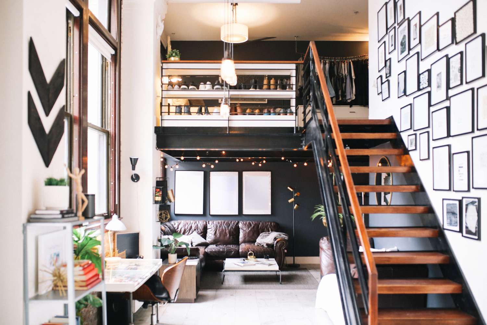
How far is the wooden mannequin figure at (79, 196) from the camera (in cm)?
260.7
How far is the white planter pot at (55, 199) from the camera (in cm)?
251.8
